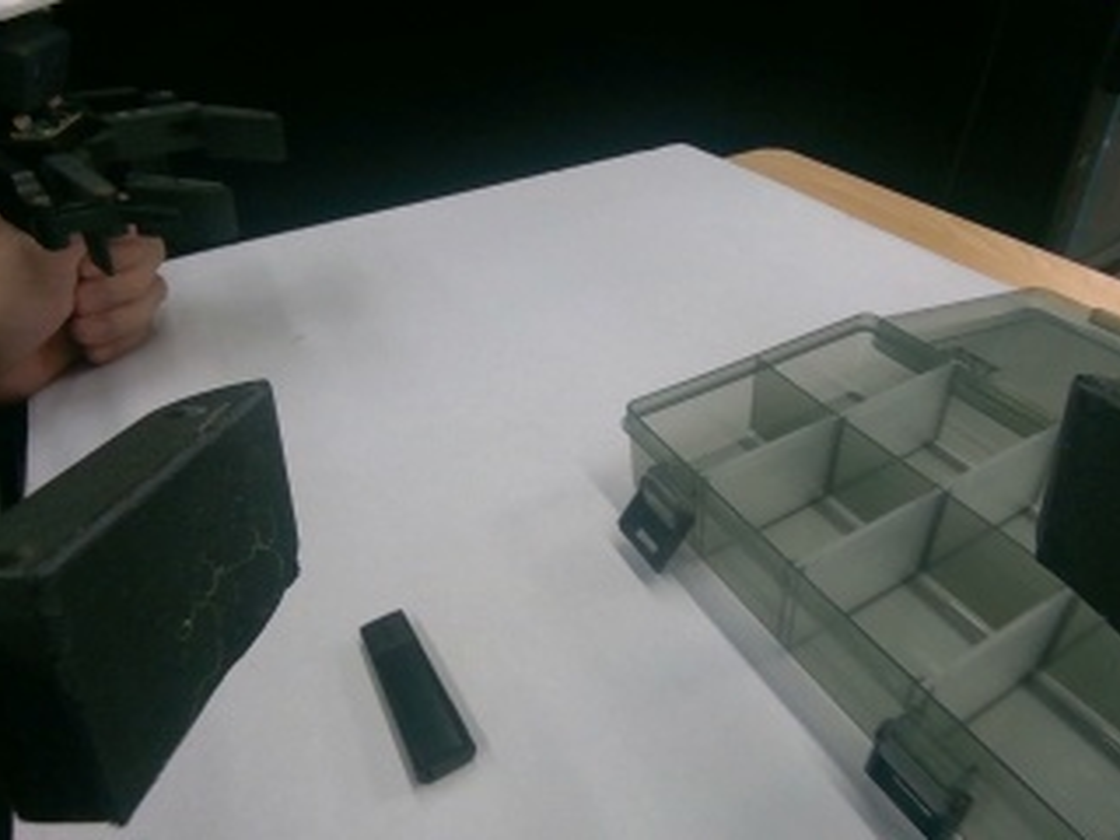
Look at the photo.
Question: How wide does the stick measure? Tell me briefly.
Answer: Looks like 1.6 centimeters.

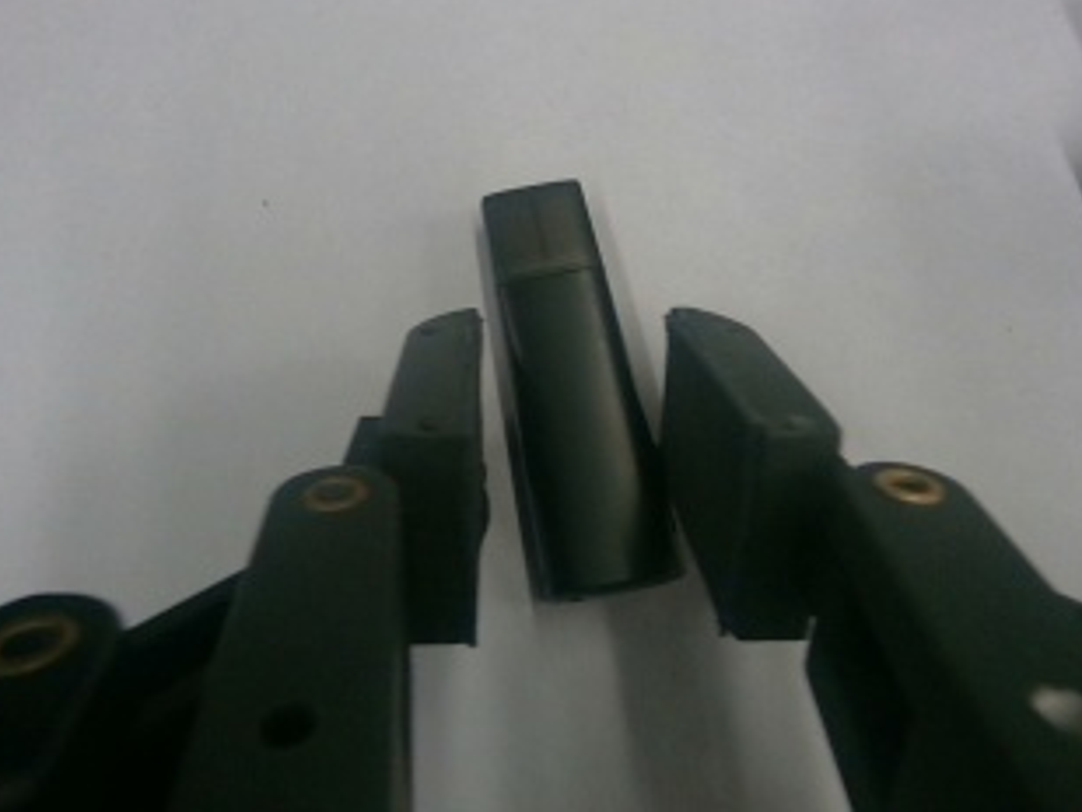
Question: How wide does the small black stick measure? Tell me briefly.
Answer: Looks like 1.7 centimeters.

